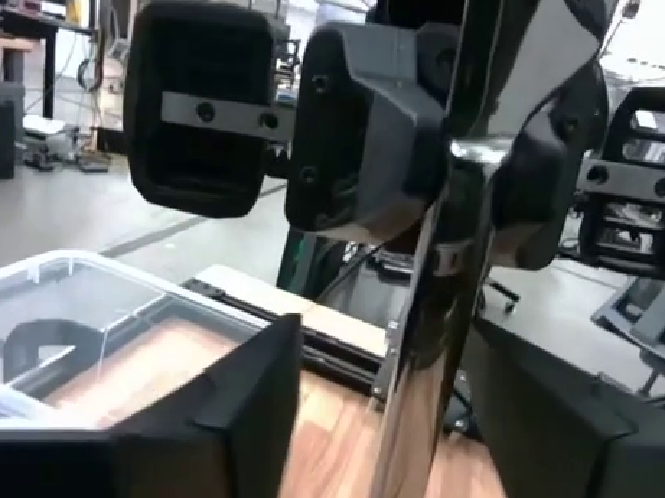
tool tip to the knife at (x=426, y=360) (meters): 0.02
